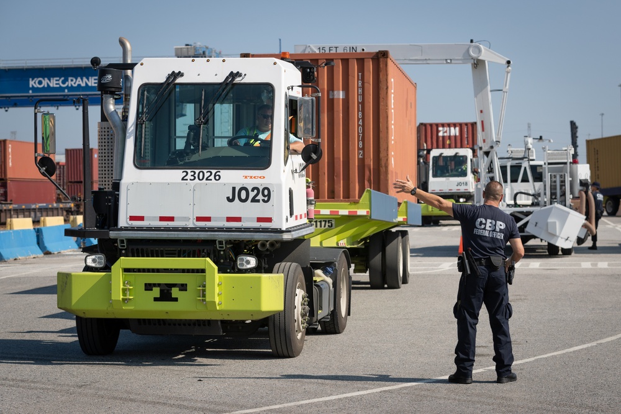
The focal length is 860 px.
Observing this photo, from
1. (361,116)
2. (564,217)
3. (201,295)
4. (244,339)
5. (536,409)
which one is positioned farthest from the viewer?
(564,217)

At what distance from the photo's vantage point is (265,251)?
8844mm

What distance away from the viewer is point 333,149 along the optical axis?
1349cm

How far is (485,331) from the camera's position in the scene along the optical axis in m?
10.6

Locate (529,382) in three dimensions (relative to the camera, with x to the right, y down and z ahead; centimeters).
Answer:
(192, 154, 754)

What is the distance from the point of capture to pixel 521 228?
21.9 meters

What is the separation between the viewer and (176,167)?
340 inches

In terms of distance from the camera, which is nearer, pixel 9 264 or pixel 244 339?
pixel 244 339

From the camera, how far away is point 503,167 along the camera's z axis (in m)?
26.6

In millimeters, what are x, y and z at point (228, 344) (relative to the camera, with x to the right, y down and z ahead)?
(-949, 1602, 10000)

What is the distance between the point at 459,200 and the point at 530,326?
87.4 ft

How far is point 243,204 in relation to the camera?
27.8ft

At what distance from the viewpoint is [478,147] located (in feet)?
73.3

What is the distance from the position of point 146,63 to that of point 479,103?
13.9 metres

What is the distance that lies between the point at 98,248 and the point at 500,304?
409cm

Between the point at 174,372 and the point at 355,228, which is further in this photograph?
the point at 355,228

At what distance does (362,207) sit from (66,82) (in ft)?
82.1

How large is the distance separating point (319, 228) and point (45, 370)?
237 inches

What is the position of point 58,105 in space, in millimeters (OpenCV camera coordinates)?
(-2928, -1174, 9984)

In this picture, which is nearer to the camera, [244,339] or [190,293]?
[190,293]

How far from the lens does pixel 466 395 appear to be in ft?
23.2

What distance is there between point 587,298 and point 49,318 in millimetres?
8215

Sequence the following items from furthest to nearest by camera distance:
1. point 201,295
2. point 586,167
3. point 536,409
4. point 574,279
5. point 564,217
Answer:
1. point 586,167
2. point 564,217
3. point 574,279
4. point 201,295
5. point 536,409
